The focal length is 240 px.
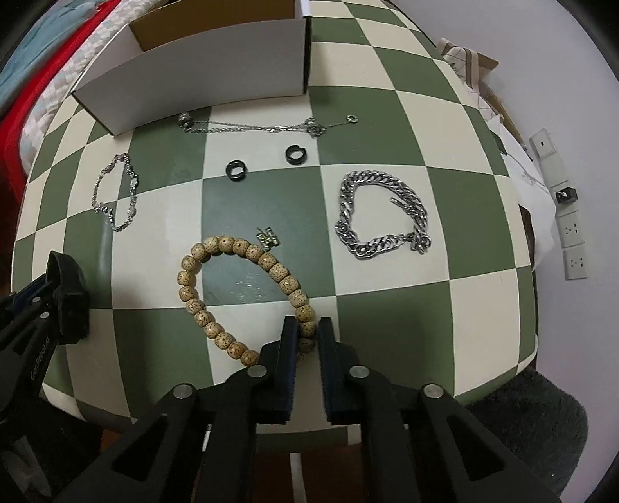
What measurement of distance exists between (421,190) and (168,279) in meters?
0.174

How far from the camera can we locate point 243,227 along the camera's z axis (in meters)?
0.138

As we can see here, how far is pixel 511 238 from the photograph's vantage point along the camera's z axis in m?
0.147

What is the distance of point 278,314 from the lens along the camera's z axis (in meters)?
0.130

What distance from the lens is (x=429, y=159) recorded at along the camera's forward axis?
15.4 cm

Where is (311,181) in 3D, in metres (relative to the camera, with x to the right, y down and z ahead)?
(0.001, -0.043, 0.145)

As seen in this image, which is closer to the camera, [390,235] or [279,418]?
[279,418]

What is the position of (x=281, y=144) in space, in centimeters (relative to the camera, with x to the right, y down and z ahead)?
(-1.8, -7.2, 15.0)

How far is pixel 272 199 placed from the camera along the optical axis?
142 mm

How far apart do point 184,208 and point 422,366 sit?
0.181m

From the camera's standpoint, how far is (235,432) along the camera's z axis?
0.155 ft

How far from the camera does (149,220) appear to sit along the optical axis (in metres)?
0.136

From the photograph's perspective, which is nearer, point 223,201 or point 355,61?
point 223,201

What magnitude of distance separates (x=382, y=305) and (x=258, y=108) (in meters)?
0.162

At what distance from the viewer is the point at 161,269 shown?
5.15 inches

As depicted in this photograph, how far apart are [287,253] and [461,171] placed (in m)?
0.148

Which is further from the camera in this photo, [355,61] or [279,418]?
[355,61]

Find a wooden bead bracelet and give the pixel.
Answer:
(245, 294)
